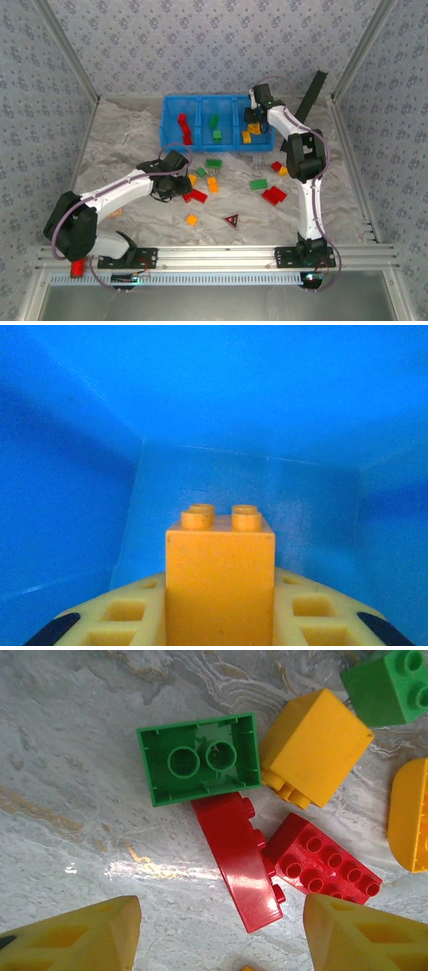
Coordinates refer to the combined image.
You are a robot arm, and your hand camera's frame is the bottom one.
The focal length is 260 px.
Q: What's the left-right separation from the fingertips to the upturned green brick at pixel 198,758? Use mm. Format: JSON Positive means left.
A: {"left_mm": 9}
Q: Which way should you move, and how far in each direction, so you point directly at the sloped red brick at pixel 237,860? Use mm. Format: JSON Use signs: + is left and up.
A: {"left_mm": -7, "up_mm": 3}
Q: Would you say the flat red brick at pixel 321,867 is left or right of the gripper? Format: JSON
A: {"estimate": "right"}
Q: Left or right of the claw is the loose yellow brick at pixel 313,744? Format: JSON
A: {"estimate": "right"}
